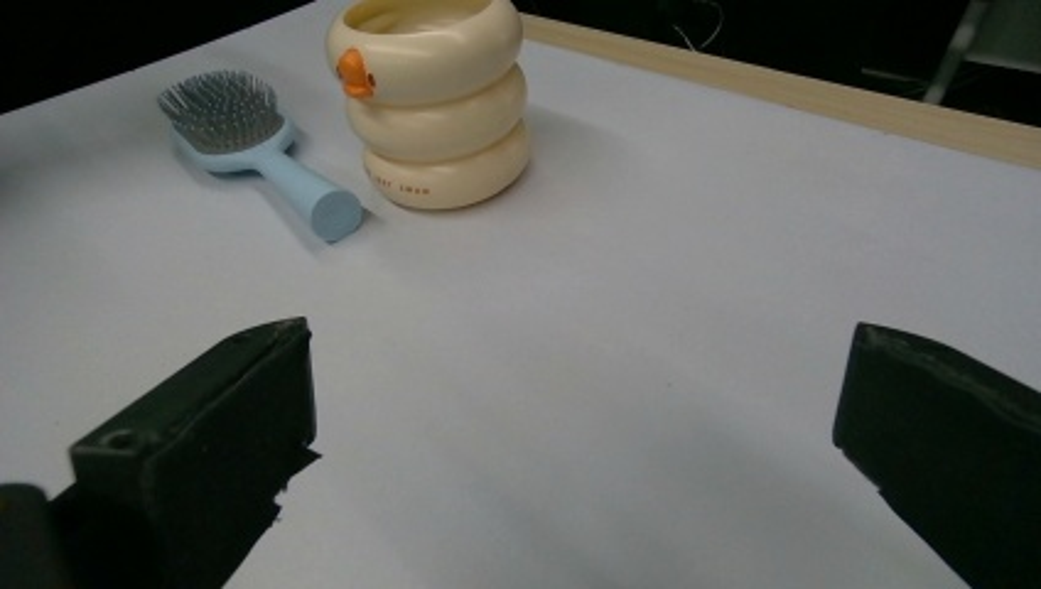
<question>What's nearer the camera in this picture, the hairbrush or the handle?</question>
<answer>the handle</answer>
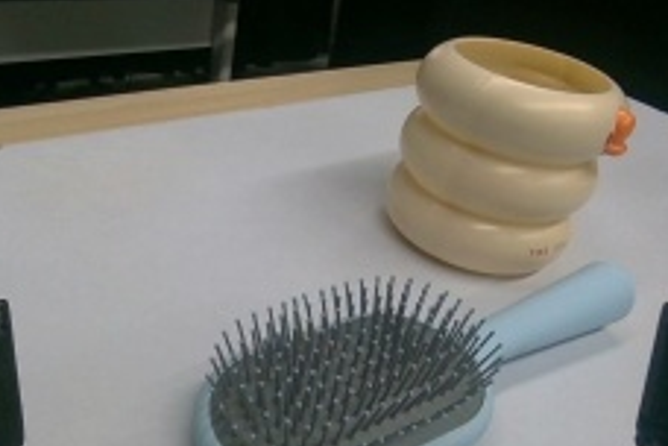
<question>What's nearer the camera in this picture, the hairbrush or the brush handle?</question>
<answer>the hairbrush</answer>
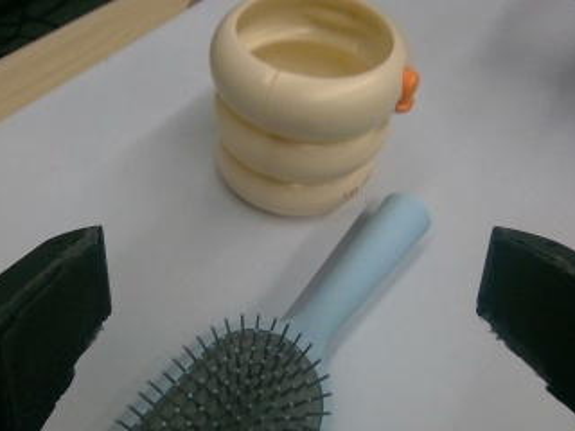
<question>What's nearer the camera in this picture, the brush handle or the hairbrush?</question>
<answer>the hairbrush</answer>
